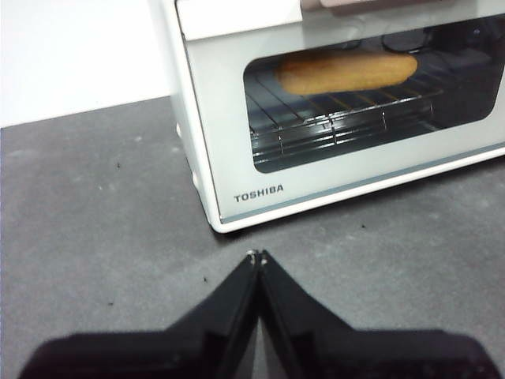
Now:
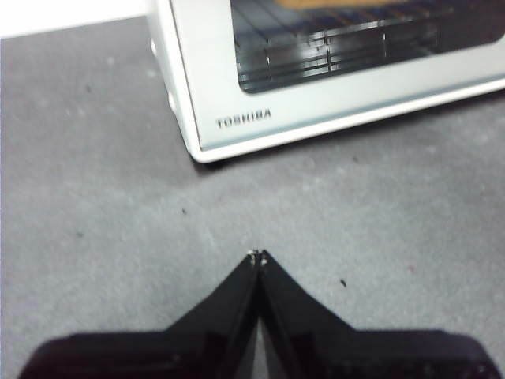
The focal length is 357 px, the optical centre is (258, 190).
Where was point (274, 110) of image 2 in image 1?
[287, 185]
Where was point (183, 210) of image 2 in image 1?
[204, 278]
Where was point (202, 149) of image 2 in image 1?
[221, 220]
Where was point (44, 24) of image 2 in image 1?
[79, 106]
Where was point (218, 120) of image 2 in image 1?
[236, 195]
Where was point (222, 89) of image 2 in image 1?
[240, 170]
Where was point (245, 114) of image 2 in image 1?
[260, 190]
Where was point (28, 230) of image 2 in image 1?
[64, 300]
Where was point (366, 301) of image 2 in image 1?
hidden
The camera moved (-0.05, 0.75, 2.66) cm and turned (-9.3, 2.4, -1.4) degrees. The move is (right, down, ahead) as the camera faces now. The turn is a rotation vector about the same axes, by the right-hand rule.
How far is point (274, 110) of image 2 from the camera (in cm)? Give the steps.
In image 1: (287, 185)
Lens distortion: small
Without the rotation = (287, 185) rotated by (9.3, -2.4, 1.4) degrees = (273, 127)
Shift in y = 127 − 110 = 17 px
Pixels from centre = 127 − 190 = -63 px
Depth = (focal length × move down − pixels from centre × move ahead) ÷ shift = (357 × 0.75 − (-63) × 2.66) ÷ 17 = (267.75 − (-167.58)) ÷ 17 = 435.33 ÷ 17 = 25.6 cm
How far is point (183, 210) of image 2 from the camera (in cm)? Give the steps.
In image 1: (204, 278)
Lens distortion: small
Without the rotation = (204, 278) rotated by (9.3, -2.4, 1.4) degrees = (189, 217)
Shift in y = 217 − 210 = 7 px, too small to triangulate
Depth ≈ 26.7 cm
